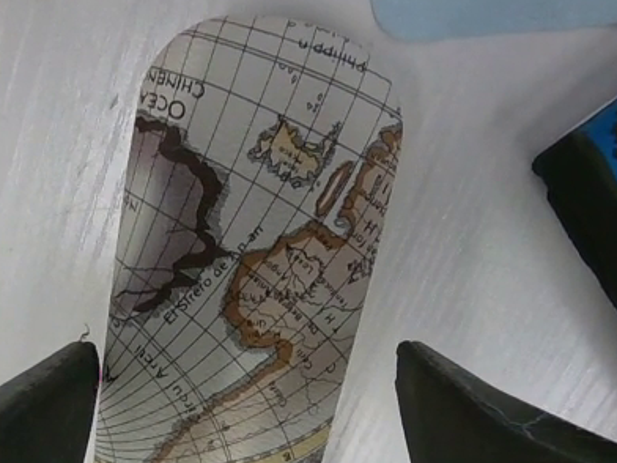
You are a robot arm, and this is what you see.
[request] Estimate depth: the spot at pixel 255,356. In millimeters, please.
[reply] 139 mm
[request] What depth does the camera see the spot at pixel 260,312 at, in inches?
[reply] 5.4 in
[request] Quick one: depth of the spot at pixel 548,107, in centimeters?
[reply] 15.9 cm
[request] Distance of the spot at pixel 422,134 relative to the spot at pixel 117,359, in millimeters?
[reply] 95 mm
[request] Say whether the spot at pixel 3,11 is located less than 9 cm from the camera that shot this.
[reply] No
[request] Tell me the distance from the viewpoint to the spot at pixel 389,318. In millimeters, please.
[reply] 174 mm
